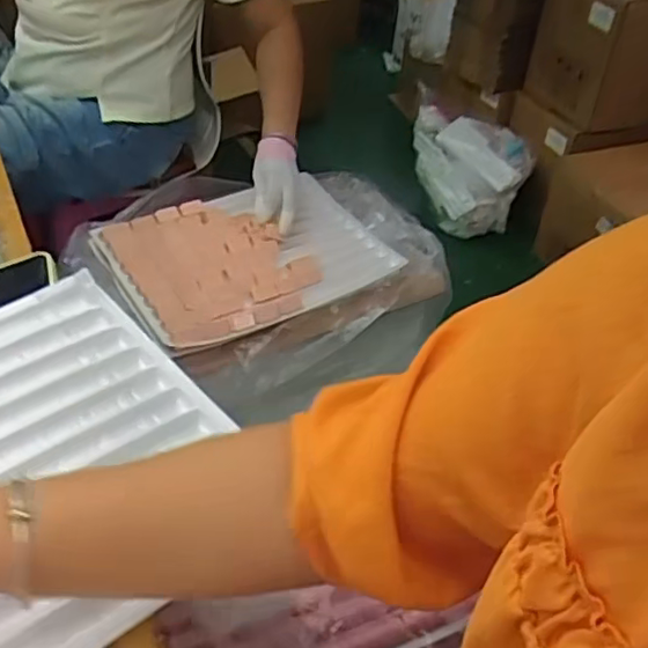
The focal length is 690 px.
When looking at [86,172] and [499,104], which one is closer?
[86,172]

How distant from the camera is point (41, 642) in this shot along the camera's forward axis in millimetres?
376

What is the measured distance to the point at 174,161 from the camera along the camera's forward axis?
127.3 cm

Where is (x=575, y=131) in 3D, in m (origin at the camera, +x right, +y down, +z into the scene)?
(0.699, -0.535, 1.917)

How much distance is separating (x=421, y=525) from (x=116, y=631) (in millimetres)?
185

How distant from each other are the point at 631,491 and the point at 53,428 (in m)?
0.43

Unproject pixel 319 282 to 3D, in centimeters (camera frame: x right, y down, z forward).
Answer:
(-0.6, -6.0, 101.5)

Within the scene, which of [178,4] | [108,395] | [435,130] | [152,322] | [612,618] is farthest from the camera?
[435,130]

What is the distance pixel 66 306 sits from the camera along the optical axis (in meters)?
0.62

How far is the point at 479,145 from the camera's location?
208.1 centimetres

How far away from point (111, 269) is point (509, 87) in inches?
62.21

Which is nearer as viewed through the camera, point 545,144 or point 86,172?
point 86,172

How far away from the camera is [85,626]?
1.258 ft

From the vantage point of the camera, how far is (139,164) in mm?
1210

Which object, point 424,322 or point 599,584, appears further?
point 424,322

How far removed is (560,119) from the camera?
196.6 cm

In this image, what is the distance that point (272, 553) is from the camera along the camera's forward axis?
1.205 ft

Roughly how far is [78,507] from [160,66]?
3.251 feet

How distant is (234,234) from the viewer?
3.586ft

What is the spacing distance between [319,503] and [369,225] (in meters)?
0.87

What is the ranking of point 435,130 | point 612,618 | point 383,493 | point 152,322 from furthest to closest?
point 435,130
point 152,322
point 383,493
point 612,618

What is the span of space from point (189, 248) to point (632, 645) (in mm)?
907

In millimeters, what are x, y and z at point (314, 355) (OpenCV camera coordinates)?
(-14, 46, 1003)
